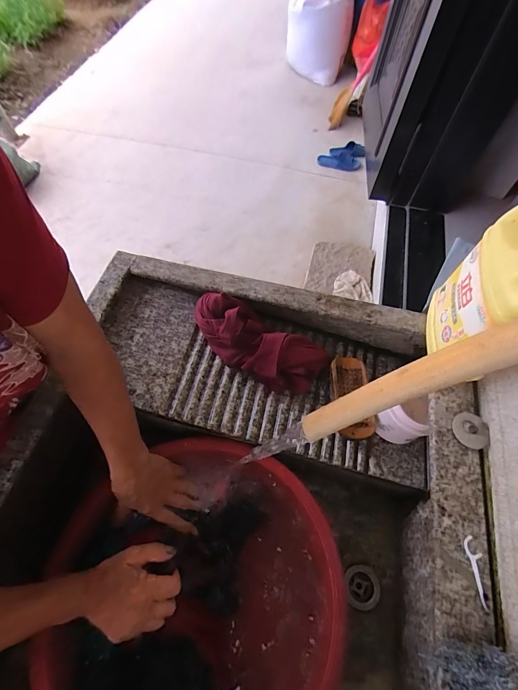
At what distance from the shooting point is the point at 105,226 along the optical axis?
1.75 m

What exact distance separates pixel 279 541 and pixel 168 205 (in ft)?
5.79

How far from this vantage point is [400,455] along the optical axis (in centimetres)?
52.3

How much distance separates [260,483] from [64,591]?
27.1 cm

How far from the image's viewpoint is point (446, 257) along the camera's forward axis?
1.27 meters

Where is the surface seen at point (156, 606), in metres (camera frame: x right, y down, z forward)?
(-0.124, 0.316, 0.400)

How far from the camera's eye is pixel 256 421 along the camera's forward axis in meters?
0.50

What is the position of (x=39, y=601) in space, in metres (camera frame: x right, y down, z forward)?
(-0.223, 0.261, 0.336)

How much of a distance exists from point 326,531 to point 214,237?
1.51 metres

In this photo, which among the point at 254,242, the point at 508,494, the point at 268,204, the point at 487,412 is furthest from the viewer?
the point at 268,204

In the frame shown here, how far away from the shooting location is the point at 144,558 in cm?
41.6

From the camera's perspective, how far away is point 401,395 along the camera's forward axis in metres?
0.23

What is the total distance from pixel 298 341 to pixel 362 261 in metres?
1.07

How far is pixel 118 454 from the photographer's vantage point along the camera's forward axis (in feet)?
1.34

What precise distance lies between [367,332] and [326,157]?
1.79 meters

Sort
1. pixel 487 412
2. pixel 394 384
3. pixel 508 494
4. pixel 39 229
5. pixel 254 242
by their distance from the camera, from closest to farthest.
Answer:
pixel 394 384
pixel 39 229
pixel 508 494
pixel 487 412
pixel 254 242

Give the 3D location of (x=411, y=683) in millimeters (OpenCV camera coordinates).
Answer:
(205, 454, 444)

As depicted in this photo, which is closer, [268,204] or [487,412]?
[487,412]

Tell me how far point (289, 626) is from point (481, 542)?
26.4 cm

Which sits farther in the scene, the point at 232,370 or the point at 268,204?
the point at 268,204

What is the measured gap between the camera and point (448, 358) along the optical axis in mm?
203

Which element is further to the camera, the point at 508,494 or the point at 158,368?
the point at 158,368

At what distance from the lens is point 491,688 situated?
295 millimetres
